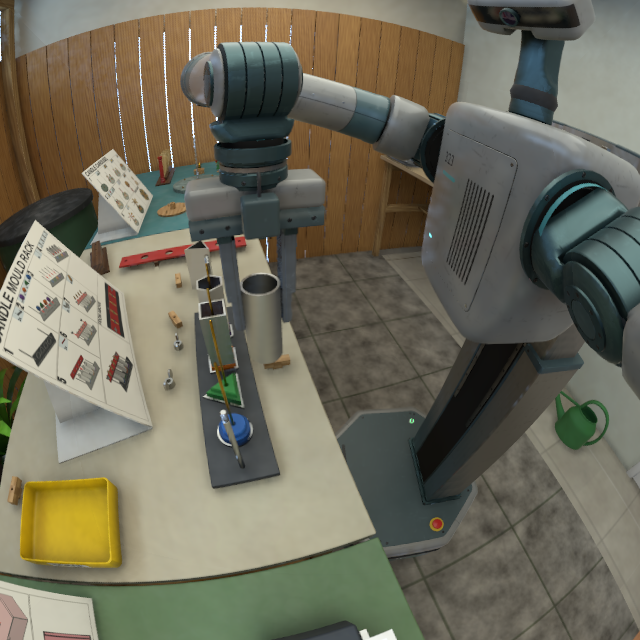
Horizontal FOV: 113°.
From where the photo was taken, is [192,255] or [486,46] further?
[486,46]

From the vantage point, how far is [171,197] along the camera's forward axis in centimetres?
125.5

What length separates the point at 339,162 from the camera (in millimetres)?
2043

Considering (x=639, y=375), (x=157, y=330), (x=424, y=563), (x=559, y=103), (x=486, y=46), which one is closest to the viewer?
(x=639, y=375)

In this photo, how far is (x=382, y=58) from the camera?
160.2 cm

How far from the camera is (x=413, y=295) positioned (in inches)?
85.86

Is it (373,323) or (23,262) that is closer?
(23,262)

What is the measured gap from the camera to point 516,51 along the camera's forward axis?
1257mm

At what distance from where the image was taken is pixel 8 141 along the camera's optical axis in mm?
1044

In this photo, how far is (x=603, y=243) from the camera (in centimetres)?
17.1

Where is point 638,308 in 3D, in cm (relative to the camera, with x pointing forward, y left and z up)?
(13.8, -20.7, 0.7)

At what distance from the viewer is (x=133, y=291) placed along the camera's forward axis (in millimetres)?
733

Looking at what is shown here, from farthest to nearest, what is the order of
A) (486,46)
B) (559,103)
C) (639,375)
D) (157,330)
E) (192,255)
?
(486,46) > (559,103) > (192,255) > (157,330) > (639,375)

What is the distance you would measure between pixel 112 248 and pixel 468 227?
3.401ft

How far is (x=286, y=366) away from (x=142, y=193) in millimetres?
1102

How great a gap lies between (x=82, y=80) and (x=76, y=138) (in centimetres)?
36.3

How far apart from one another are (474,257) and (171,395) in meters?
0.518

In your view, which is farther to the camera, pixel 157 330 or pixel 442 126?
pixel 157 330

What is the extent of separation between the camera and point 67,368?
357mm

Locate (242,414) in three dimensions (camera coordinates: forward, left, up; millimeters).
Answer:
(488, 123, -150)

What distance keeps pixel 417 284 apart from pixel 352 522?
2095 millimetres

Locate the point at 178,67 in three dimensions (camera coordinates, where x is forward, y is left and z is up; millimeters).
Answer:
(1314, 800, 1428)

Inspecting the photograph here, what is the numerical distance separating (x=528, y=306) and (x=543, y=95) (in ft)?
0.851
